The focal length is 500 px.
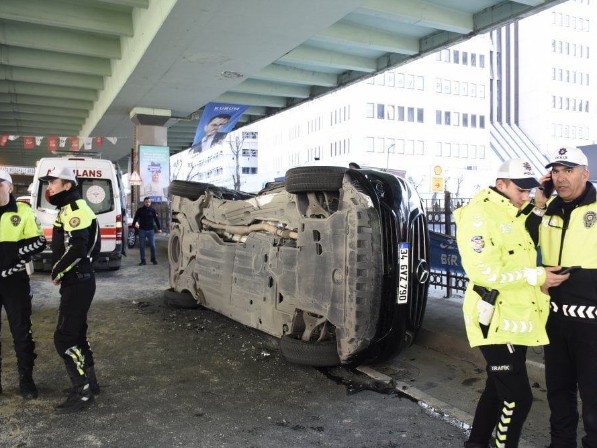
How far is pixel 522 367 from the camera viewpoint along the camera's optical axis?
275 centimetres

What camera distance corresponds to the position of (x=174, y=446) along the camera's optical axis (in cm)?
323

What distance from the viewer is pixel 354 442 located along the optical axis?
10.8 ft

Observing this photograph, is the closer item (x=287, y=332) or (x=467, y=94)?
(x=287, y=332)

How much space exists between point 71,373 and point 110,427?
0.65m

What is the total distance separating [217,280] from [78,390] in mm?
2454

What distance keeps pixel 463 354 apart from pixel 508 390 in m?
2.49

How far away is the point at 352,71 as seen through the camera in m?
13.8

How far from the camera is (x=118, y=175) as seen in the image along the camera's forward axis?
11902 millimetres

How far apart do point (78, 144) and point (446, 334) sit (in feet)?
57.6

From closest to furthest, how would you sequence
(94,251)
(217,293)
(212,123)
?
(94,251) → (217,293) → (212,123)

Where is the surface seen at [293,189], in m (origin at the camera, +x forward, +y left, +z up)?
(4.71, 0.05, 0.32)

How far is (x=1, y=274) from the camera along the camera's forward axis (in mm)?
4056

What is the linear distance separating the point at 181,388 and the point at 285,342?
3.26 ft

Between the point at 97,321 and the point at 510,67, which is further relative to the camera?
the point at 510,67

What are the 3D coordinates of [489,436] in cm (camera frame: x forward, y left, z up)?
(296, -114, -127)

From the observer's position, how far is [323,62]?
40.0ft

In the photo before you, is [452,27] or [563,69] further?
[563,69]

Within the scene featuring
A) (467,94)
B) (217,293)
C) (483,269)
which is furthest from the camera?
(467,94)

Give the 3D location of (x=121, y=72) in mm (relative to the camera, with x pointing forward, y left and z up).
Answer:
(11570, 4065, 3479)

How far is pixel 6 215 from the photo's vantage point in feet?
13.9

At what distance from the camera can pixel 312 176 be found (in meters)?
4.55

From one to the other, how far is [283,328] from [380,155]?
4725 centimetres
